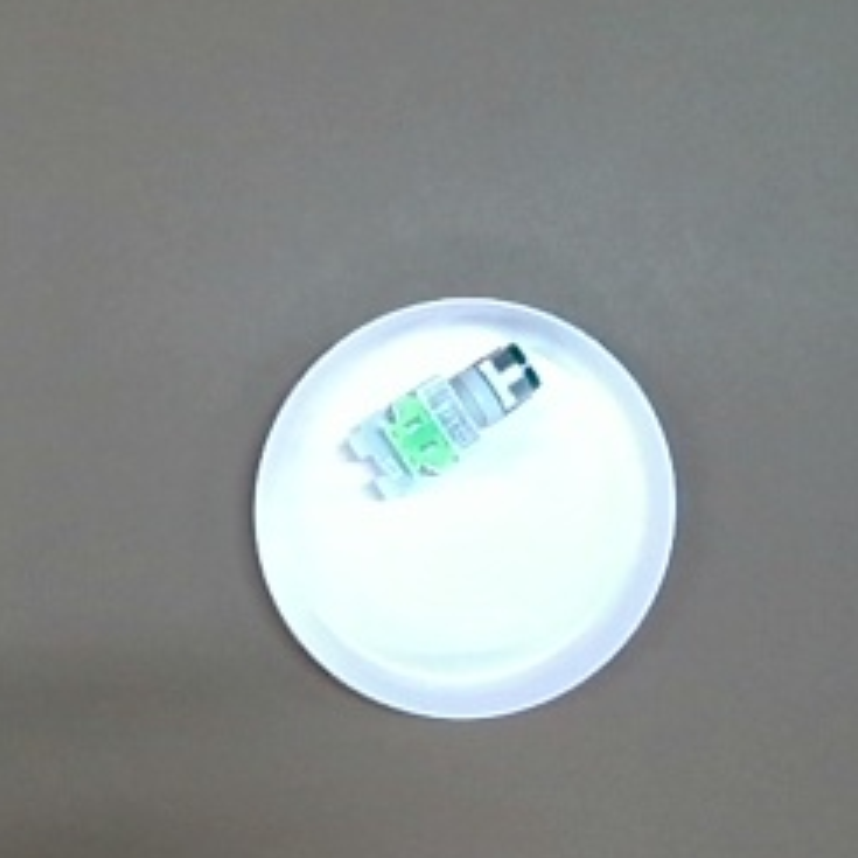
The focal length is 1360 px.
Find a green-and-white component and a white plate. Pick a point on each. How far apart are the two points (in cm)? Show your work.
Green-and-white component: pixel (425, 432), depth ≈ 57.8 cm
White plate: pixel (478, 597), depth ≈ 61.1 cm
Gap across the image ≈ 7.5 cm
Depth gap = 61.1 - 57.8 = 3.3 cm
Total distance = √(gap across the image² + depth gap²) = √(7.5² + 3.3²) = 8.2 cm
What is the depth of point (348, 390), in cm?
59.7
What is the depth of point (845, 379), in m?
0.598
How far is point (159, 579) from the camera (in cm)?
61.7
